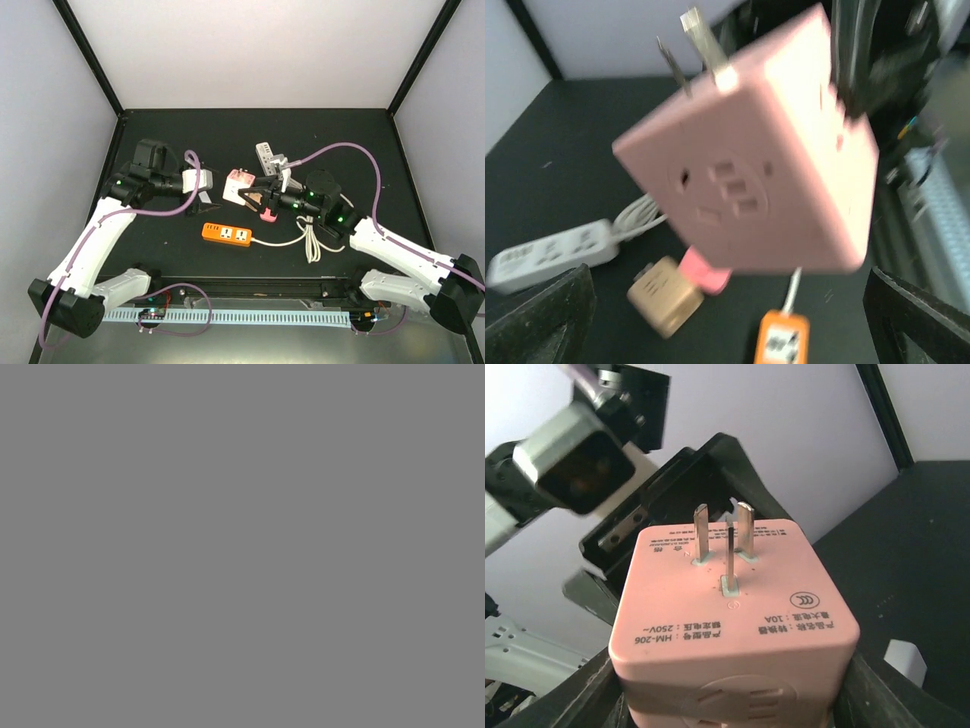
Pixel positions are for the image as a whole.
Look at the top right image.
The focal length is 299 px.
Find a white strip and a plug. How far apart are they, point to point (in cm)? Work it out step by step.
White strip: pixel (549, 256), depth: about 39.5 cm
Plug: pixel (750, 167), depth: about 7.2 cm
Offset in the image plane: about 26.5 cm
Depth offset = 39.5 - 7.2 = 32.3 cm
Total distance = sqrt(offset in the image plane^2 + depth offset^2) = sqrt(26.5^2 + 32.3^2) = 41.8 cm
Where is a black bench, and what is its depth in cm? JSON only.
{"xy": [576, 167], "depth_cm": 55.2}
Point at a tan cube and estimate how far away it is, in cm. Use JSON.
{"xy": [663, 297], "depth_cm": 32.5}
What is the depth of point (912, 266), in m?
0.382
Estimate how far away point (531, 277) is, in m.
0.390
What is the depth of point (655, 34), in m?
0.718
